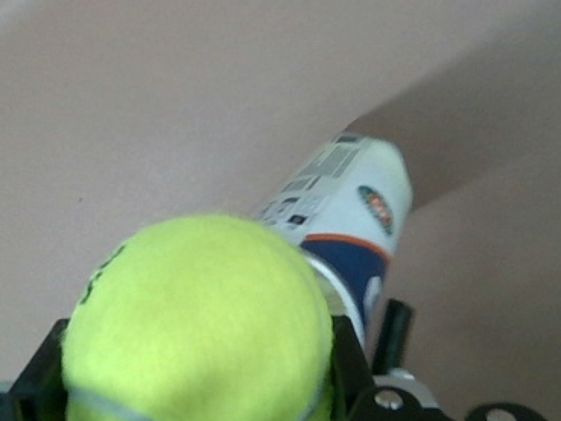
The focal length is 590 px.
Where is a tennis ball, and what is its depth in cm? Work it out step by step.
Position in the image: (199, 336)
Endpoints: (63, 351), (330, 351)
Span in the image = 330 - 63 = 267 px
Real span ≈ 5.9 cm
Distance = focal length · real span / span in the image = 590 · 5.9 / 267 = 13.0 cm
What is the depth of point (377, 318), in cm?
42.4
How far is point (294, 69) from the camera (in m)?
0.420
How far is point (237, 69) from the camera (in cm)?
43.6
